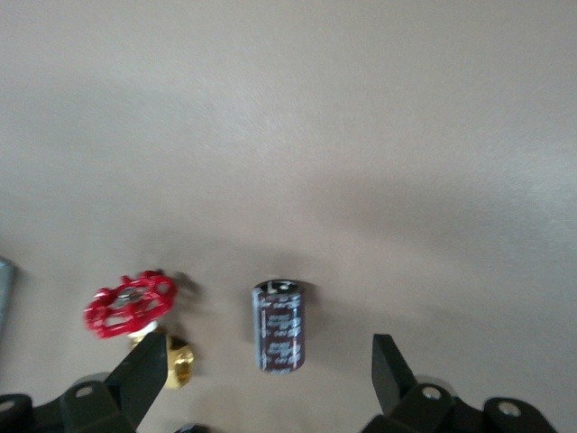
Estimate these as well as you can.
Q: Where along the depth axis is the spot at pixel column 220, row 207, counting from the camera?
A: Around 21.5 cm.
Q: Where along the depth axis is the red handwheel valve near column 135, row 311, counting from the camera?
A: Around 19.0 cm.
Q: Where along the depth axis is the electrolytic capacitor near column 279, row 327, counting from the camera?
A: Around 19.3 cm.
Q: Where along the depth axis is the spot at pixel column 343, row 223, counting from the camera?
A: Around 20.4 cm.
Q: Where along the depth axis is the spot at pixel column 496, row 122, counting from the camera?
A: Around 18.2 cm.
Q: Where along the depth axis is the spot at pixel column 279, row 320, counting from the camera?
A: Around 19.2 cm.
